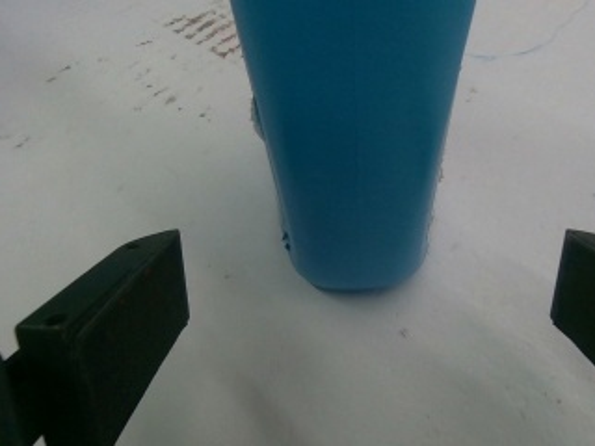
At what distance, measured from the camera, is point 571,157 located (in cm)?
14.8

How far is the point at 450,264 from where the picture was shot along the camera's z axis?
0.129 meters

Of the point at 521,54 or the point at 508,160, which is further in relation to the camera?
the point at 521,54

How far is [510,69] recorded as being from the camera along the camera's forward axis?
18.6 centimetres

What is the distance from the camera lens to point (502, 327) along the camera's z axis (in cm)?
11.4

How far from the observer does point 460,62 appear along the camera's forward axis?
0.072 meters

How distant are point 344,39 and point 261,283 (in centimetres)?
9.0

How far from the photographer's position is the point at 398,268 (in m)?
0.112

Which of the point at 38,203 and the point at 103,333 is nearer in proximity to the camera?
the point at 103,333

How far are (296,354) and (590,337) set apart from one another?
75 mm

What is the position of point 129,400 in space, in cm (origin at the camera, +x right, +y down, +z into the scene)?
(-2.8, 3.0, 7.1)

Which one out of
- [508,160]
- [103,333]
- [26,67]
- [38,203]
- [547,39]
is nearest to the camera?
[103,333]

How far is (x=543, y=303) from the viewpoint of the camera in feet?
0.380

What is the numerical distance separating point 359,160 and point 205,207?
9.3 cm

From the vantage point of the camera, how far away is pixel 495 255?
12.8 cm

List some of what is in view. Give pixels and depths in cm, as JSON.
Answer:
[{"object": "bottle", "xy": [357, 140], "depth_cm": 7.6}]

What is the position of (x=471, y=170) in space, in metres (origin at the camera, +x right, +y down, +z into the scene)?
(0.068, -0.021, 0.152)

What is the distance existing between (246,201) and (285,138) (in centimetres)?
8.1
